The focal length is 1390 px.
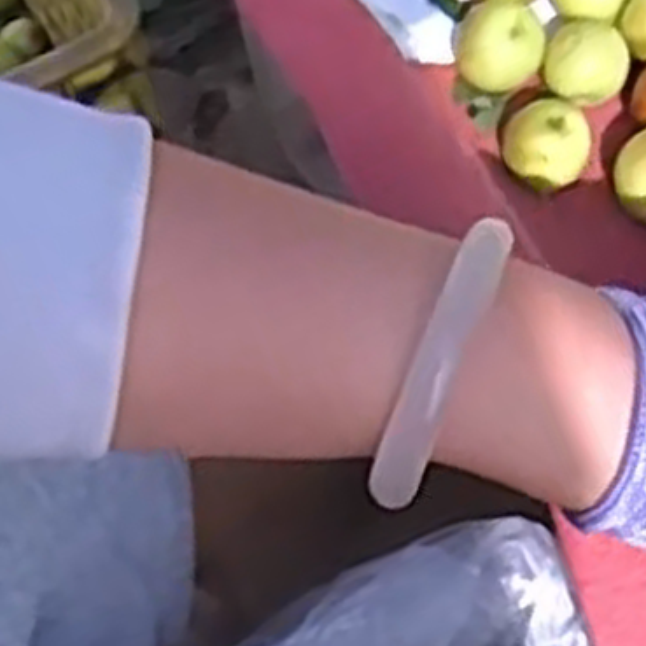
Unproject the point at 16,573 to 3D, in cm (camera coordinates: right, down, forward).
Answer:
(-9.0, 7.4, 41.3)

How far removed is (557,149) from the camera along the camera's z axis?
0.479 metres

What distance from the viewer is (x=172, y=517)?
1.708ft

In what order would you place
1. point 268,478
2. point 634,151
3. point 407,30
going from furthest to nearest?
point 268,478 → point 407,30 → point 634,151

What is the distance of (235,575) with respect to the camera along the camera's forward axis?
703 mm

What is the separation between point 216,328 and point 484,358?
0.200ft

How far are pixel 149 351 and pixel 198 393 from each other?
0.051 feet

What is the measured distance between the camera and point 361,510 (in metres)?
0.705

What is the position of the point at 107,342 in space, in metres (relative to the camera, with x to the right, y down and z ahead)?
(-0.046, 0.004, 0.303)

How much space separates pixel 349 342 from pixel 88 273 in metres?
0.060

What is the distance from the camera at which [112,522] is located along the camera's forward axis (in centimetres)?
46.4

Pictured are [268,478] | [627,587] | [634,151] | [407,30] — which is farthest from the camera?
[268,478]

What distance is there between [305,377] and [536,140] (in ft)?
0.643

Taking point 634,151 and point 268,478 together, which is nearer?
point 634,151

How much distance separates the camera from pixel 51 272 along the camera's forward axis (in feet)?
0.956

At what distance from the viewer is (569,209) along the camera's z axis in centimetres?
48.7

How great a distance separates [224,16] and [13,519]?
677mm

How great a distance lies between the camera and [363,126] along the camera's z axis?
0.504m

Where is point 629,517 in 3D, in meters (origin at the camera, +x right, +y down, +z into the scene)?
(0.072, 0.046, 0.322)

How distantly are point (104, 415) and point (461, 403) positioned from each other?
0.267 ft

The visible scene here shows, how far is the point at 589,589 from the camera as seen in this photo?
0.392 meters

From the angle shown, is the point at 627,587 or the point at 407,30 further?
the point at 407,30

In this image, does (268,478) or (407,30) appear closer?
(407,30)
